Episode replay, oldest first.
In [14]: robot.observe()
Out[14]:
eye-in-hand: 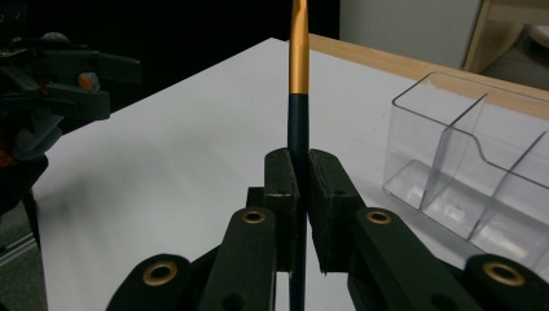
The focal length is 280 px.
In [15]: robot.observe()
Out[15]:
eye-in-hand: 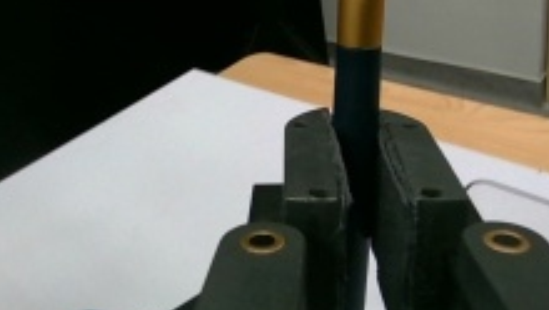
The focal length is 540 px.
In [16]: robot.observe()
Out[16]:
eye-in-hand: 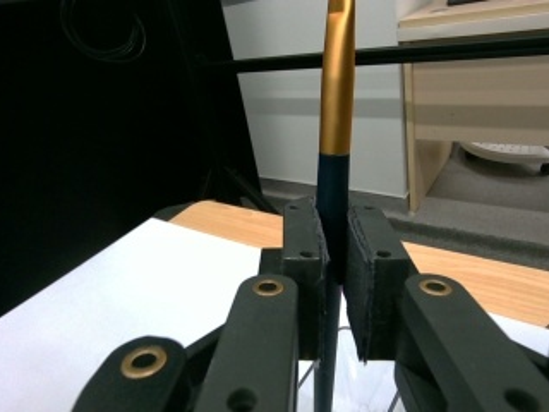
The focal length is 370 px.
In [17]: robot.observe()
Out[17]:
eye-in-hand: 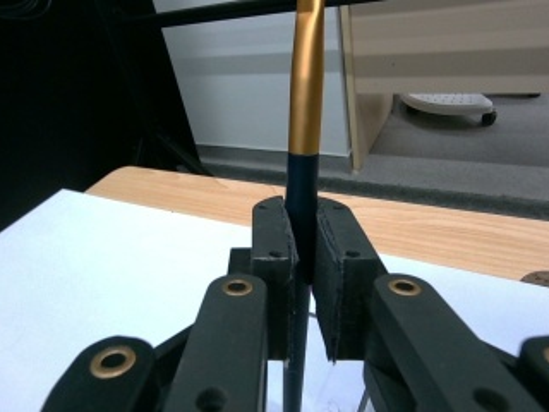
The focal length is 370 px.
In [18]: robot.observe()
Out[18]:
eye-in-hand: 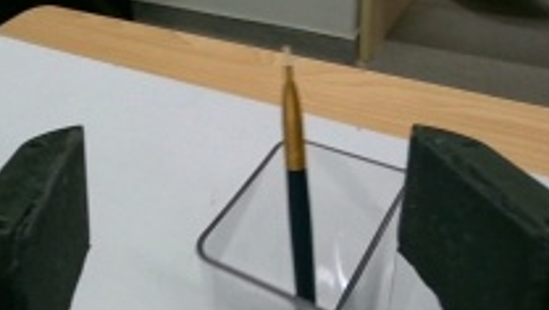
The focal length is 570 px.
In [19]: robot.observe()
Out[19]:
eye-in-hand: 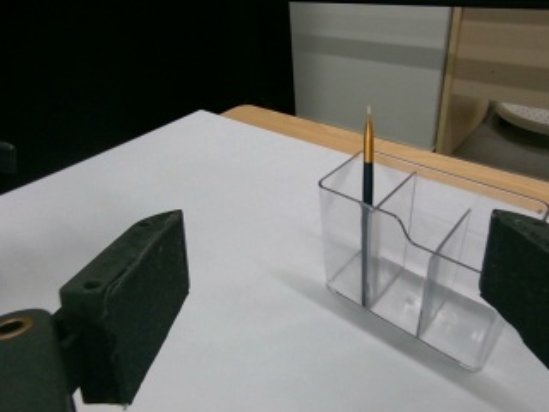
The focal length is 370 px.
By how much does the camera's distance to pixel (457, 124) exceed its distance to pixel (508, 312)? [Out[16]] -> 911mm
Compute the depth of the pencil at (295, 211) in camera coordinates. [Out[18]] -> 189mm
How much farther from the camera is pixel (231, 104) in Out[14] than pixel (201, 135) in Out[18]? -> 78mm
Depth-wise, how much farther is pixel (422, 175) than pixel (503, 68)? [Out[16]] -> 430mm
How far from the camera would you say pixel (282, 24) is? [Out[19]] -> 1436mm
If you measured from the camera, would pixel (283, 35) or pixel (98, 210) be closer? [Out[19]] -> pixel (98, 210)
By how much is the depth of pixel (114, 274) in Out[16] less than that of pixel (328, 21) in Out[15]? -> 1225mm
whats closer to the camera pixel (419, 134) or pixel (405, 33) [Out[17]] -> pixel (405, 33)
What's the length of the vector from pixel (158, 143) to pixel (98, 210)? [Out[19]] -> 169mm
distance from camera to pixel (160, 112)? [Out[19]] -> 1414mm
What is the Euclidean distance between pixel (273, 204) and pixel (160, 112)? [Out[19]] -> 1143mm
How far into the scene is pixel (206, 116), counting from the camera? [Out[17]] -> 1616mm
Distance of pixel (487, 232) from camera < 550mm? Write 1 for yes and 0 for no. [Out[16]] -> 0
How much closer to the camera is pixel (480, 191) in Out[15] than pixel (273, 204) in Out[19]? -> 177mm
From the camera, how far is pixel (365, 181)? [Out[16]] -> 1526mm
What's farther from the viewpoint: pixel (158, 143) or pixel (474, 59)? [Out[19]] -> pixel (474, 59)
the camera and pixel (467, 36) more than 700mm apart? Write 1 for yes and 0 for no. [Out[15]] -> 1
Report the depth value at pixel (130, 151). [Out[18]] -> 358mm
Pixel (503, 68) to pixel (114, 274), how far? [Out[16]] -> 1172mm
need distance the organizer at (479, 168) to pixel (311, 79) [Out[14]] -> 318mm
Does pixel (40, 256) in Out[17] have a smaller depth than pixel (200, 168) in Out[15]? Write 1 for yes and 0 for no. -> 1
